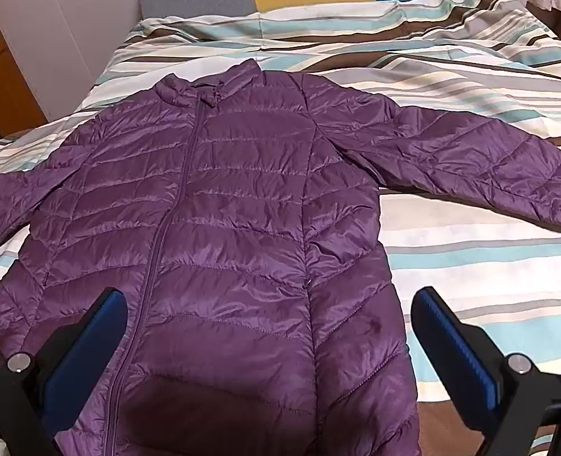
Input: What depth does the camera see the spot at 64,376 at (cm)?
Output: Estimated at 6.7cm.
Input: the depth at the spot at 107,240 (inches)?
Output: That's 13.1in.
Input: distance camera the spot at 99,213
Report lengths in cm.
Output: That's 36.9cm.
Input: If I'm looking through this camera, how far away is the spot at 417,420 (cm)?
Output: The depth is 19.2cm.
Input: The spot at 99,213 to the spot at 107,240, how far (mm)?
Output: Around 56mm, point to point.
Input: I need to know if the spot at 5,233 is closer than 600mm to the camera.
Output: yes
